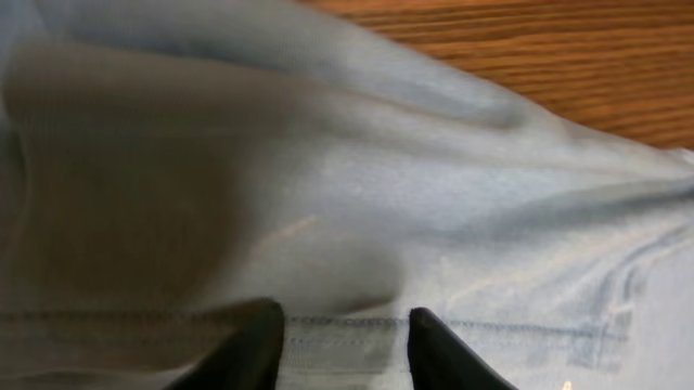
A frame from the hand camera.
how far pixel (656, 212) from pixel (132, 313)
Answer in inches. Answer: 7 inches
Camera-to-pixel (132, 313) range (inches)? Answer: 3 inches
From where this photo was taken, how far away is pixel (29, 361) (inches)? Answer: 3 inches
Does the camera see pixel (513, 102) at a greater distance than pixel (630, 320)? Answer yes or no. Answer: no
